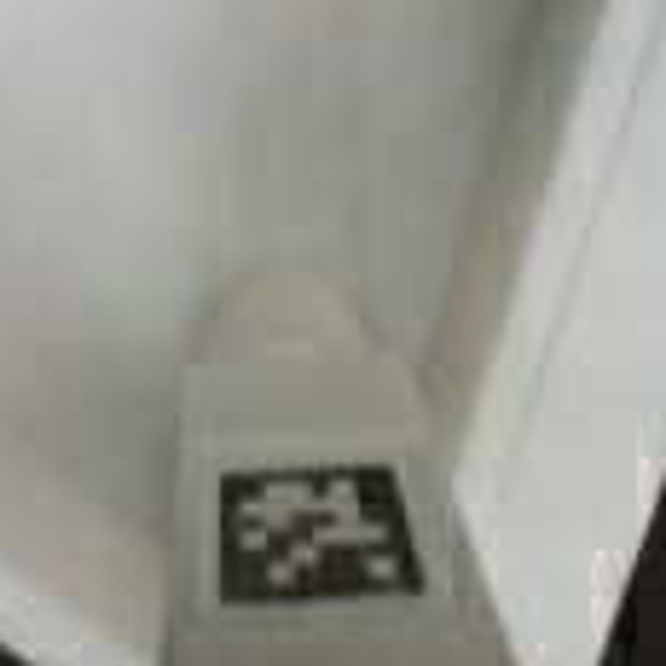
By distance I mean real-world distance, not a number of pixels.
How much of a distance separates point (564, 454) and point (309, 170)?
4.7cm

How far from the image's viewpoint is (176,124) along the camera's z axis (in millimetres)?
145

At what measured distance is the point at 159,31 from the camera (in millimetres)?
143

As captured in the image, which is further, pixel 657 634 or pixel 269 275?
pixel 657 634

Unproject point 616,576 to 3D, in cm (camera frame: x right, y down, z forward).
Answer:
(4.1, 2.0, 13.6)

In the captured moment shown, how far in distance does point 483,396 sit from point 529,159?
0.068 ft

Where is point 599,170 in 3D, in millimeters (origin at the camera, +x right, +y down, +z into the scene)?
(36, -12, 126)

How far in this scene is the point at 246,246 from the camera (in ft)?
0.490

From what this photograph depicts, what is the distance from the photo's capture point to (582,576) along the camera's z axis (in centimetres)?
13.5

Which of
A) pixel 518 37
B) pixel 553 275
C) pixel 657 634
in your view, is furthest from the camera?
pixel 657 634

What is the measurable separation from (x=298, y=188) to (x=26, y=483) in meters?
0.052

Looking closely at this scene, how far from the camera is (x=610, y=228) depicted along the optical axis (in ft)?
0.418

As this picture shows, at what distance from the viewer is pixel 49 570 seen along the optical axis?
134 mm

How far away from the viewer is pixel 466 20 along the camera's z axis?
0.147 metres

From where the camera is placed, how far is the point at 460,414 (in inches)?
5.32

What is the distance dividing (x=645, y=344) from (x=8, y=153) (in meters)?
0.097

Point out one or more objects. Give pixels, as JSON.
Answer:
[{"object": "leg", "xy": [321, 547]}]
